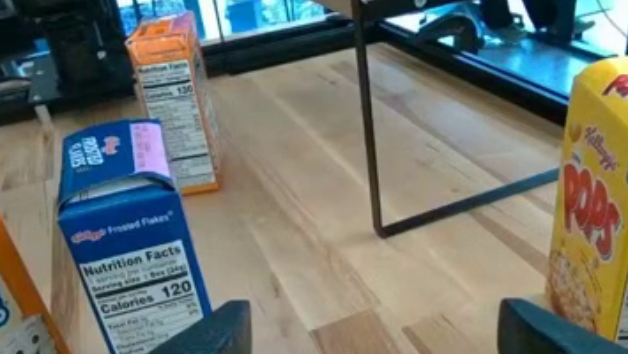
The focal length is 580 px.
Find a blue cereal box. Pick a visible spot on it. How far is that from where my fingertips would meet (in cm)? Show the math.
Where the fingertips would meet: pixel (385, 322), depth ≈ 10.9 cm
Blue cereal box: pixel (122, 222), depth ≈ 19.7 cm
Ahead = object depth − fingertip depth = 19.7 − 10.9 = 8.8 cm
Right of the fingertips ≈ -8.2 cm
Down from the fingertips ≈ -1.9 cm
Straight-line distance = √(ahead² + right² + down²) = √(8.8² + (-8.2)² + (-1.9)²) = 12.2 cm
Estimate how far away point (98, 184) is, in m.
0.197
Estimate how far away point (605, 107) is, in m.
0.218
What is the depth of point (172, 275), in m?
0.214
